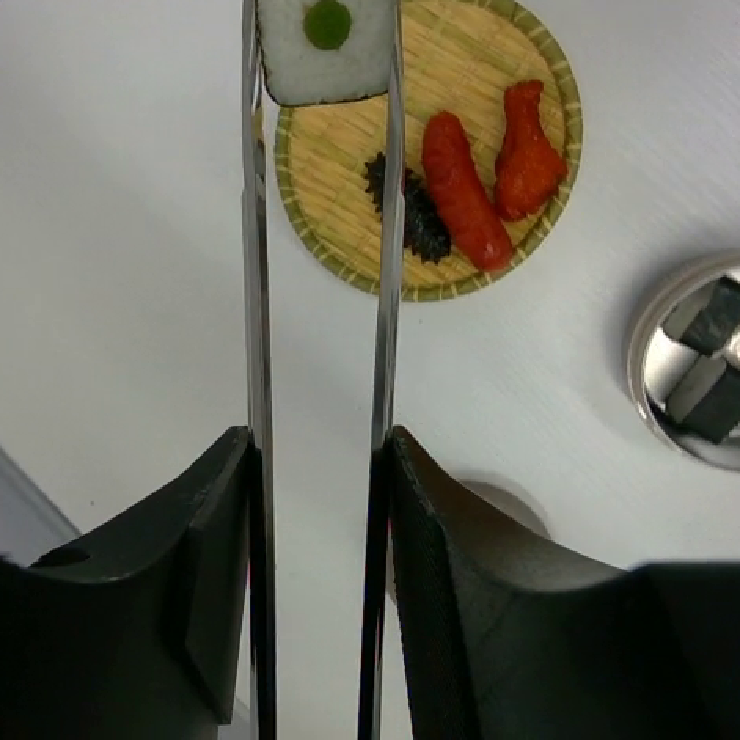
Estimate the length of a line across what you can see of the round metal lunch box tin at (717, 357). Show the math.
Real size ≈ 10.9 cm
Edge pixels: (717, 256), (717, 465)
Size in pixels = 465 - 256 = 209 px
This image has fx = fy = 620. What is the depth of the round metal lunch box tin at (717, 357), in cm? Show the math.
Depth = focal length · real size / size in pixels = 620 · 10.9 / 209 = 32.3 cm
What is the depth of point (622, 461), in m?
0.38
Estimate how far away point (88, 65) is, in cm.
43.5
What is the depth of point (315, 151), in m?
0.38
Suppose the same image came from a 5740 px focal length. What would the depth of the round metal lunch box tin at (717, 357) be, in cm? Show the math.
Depth = focal length · real size / size in pixels = 5740 · 10.9 / 209 = 299.4 cm
